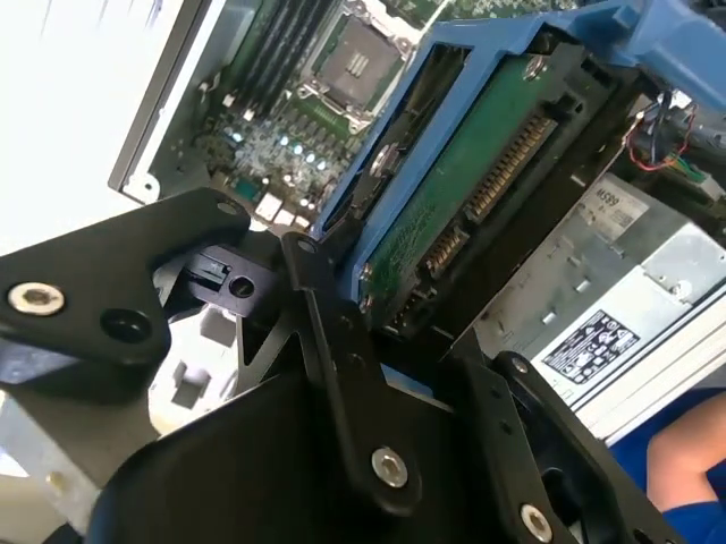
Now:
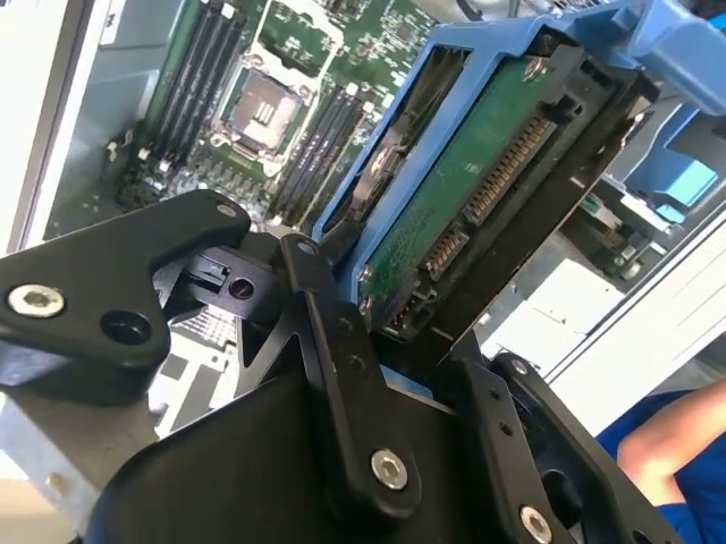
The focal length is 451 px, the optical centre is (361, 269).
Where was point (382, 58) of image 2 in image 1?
[486, 14]
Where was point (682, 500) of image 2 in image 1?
[713, 498]
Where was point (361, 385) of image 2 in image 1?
on the gripper
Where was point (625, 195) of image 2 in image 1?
out of view
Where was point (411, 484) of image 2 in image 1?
on the gripper
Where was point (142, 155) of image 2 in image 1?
[227, 102]
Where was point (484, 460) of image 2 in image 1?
on the gripper
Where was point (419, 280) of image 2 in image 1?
moved
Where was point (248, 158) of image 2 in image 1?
[336, 112]
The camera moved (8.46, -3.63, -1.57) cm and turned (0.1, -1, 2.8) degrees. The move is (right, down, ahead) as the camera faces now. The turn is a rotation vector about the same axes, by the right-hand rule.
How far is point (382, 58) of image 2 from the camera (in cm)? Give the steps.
In image 1: (486, 14)
Lens distortion: small
With the camera's turn undone = (486, 14) rotated by (-0.1, 1, -2.8) degrees = (482, 8)
Parallax in x = 482 − 382 = 100 px
Pixels from centre = 482 − 361 = 121 px
Depth = (focal length × move right − pixels from centre × move ahead) ÷ parallax = (451 × 8.46 − 121 × (-1.57)) ÷ 100 = (3815.46 − (-189.97)) ÷ 100 = 4005.43 ÷ 100 = 40.1 cm
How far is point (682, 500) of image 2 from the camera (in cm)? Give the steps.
In image 1: (713, 498)
Lens distortion: small
With the camera's turn undone = (713, 498) rotated by (-0.1, 1, -2.8) degrees = (737, 484)
Parallax in x = 737 − 682 = 55 px
Pixels from centre = 737 − 361 = 376 px
Depth = (focal length × move right − pixels from centre × move ahead) ÷ parallax = (451 × 8.46 − 376 × (-1.57)) ÷ 55 = (3815.46 − (-590.32)) ÷ 55 = 4405.78 ÷ 55 = 80.1 cm
